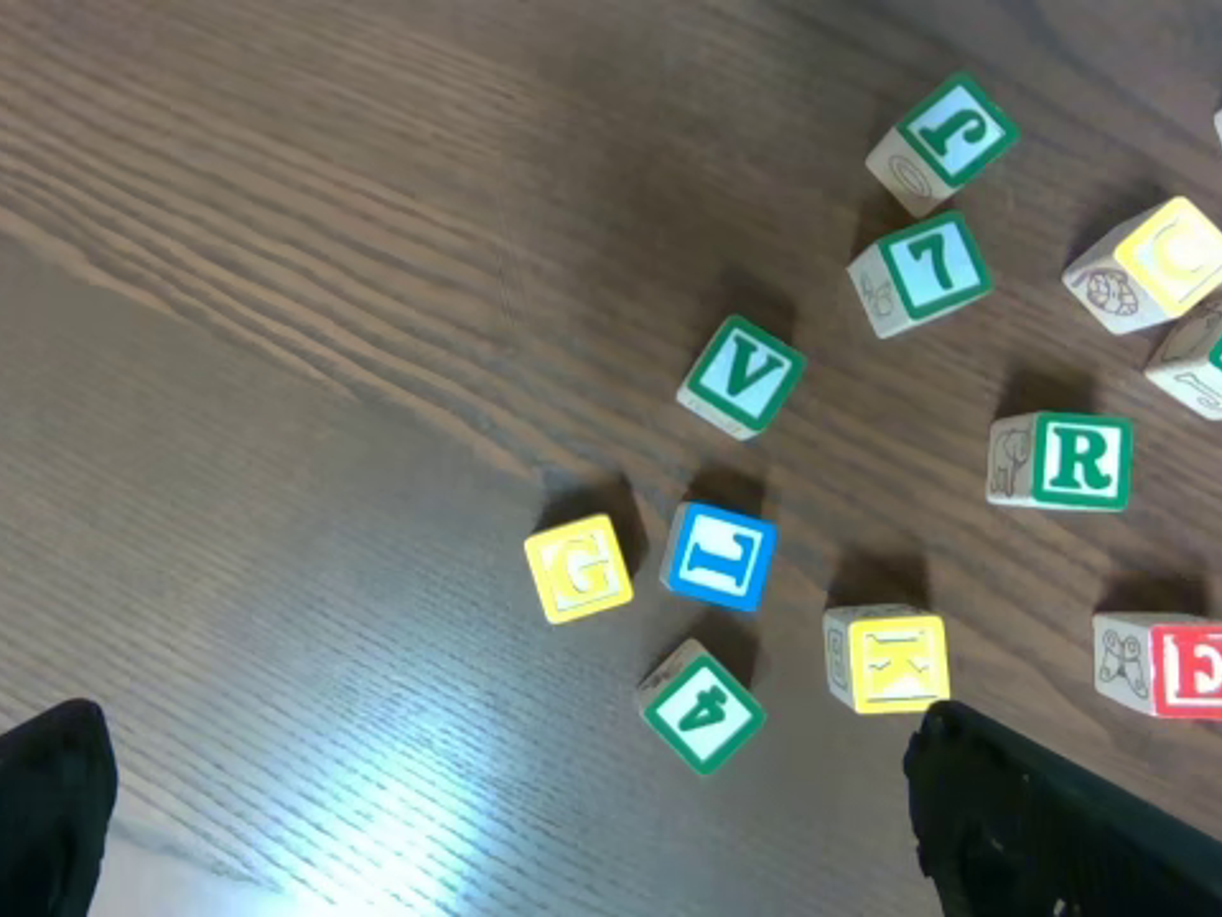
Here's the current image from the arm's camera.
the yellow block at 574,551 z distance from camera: 27.6 cm
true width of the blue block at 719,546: 3.2 cm
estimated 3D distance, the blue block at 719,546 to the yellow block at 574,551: 4.8 cm
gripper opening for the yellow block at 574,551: 3.0 cm
